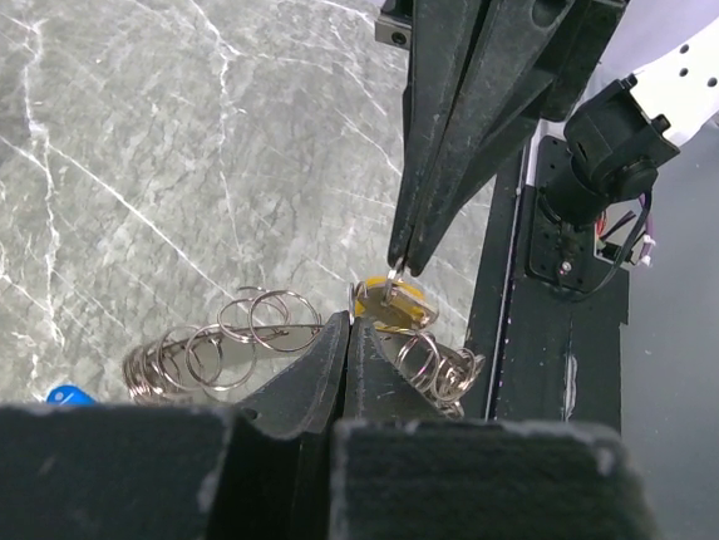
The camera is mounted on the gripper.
the spot at column 520, row 173 depth from viewpoint = 55.2 centimeters
distance camera to the spot at column 67, row 3 = 53.4 centimeters
the spot at column 501, row 177 distance from lens = 54.3 centimeters
